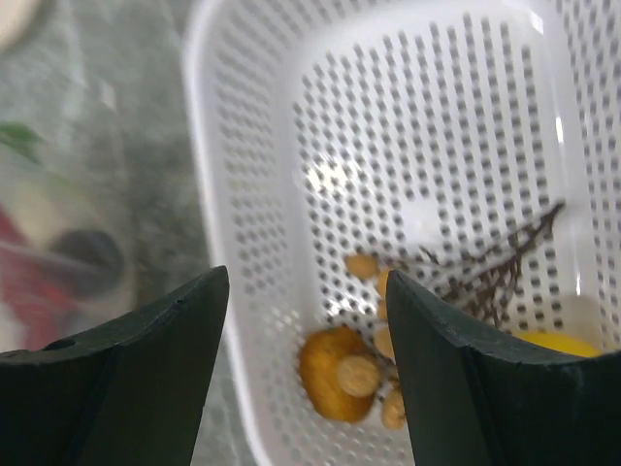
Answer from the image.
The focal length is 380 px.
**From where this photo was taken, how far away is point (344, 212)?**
29.3 cm

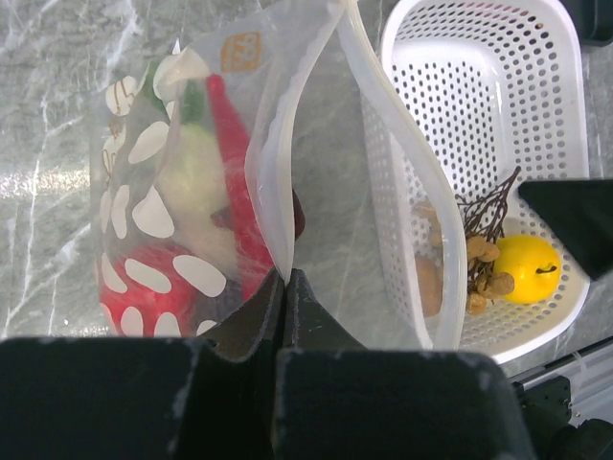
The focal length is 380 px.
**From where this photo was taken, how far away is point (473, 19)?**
37.6 cm

